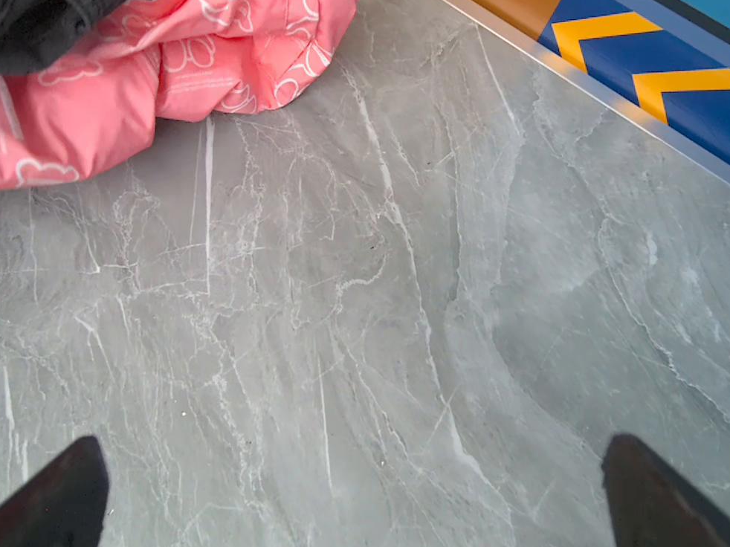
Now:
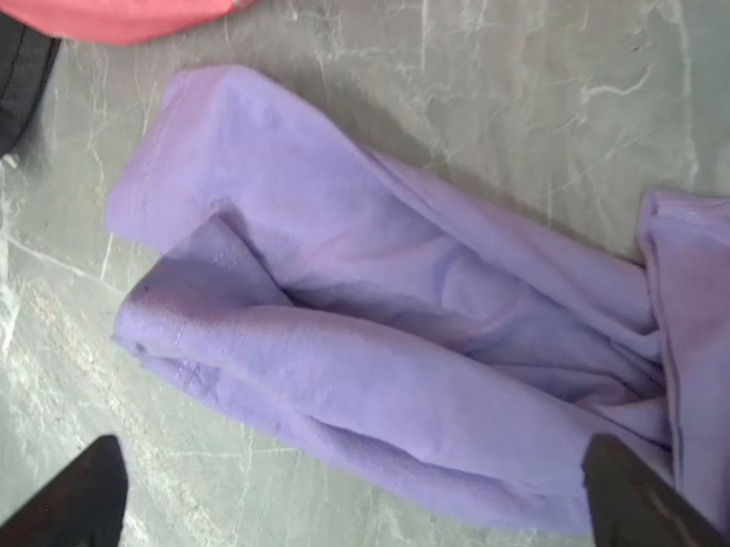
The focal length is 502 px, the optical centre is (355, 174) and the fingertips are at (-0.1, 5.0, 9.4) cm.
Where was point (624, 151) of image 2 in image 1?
[374, 328]
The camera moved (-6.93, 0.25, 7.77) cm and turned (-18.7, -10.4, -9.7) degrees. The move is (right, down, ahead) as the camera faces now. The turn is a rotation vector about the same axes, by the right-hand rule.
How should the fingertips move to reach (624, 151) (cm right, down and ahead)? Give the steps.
In image 1: (374, 328)
Lens distortion: small
With the camera's turn undone = (374, 328) rotated by (18.7, 10.4, 9.7) degrees = (452, 170)
Shift in x = 452 - 624 = -172 px
Pixels from centre = 452 - 355 = 97 px
Depth = (focal length · move right - pixels from centre · move ahead) / shift = (502 · (-6.93) - 97 · 7.77) / (-172) = (-3478.86 - 753.69) / (-172) = -4232.55 / (-172) = 24.6 cm
Right of the camera = (x - centre x) · depth / focal length = (624 - 355) · 24.6 / 502 = 13.2 cm
Down from the camera = (y - centre y) · depth / focal length = (151 - 174) · 24.6 / 502 = -1.1 cm
From the fingertips = (right, down, depth) - fingertips = (13.2, -1.1, 24.6) - (-0.1, 5.0, 9.4) = (13.3, -6.1, 15.2) cm
Between the fingers? no
